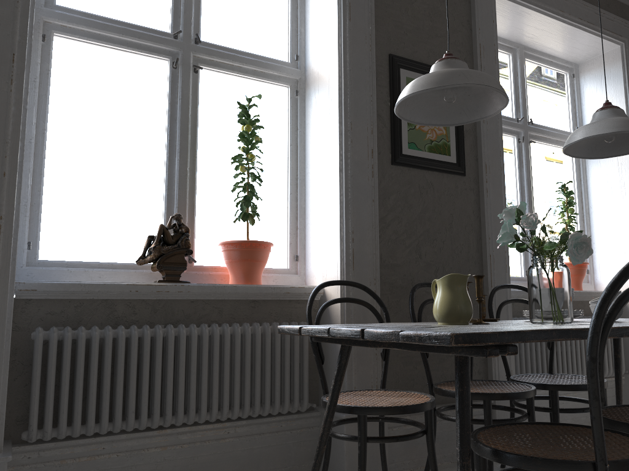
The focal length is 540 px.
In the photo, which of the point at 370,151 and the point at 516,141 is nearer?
the point at 370,151

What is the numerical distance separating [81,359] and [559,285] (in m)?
1.76

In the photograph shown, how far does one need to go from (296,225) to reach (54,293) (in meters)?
1.25

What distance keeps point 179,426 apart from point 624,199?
3.46m

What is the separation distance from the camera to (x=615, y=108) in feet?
7.38

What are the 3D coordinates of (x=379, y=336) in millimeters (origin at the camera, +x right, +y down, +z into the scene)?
(109, 263, 1419)

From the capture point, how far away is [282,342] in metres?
2.59

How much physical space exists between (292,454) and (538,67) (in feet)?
30.5

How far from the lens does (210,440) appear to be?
2392 mm

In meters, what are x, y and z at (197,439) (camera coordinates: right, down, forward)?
(-0.61, 0.89, 2.36)

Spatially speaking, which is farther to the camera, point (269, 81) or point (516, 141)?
point (516, 141)

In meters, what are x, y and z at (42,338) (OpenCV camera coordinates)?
(-1.11, 0.39, 2.05)

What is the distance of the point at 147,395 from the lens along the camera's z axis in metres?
2.21

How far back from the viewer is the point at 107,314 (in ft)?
7.44

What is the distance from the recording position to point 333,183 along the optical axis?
273 centimetres

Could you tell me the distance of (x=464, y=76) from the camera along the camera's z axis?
1.67 meters

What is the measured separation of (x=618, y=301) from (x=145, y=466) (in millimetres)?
1954

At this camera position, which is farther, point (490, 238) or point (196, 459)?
point (490, 238)

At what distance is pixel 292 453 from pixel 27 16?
216 centimetres

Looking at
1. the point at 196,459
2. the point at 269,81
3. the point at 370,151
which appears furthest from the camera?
the point at 269,81

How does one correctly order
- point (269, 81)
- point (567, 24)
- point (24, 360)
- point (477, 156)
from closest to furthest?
point (24, 360) < point (269, 81) < point (477, 156) < point (567, 24)

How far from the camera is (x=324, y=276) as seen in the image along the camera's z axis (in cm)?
275

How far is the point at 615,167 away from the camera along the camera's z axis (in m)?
4.11
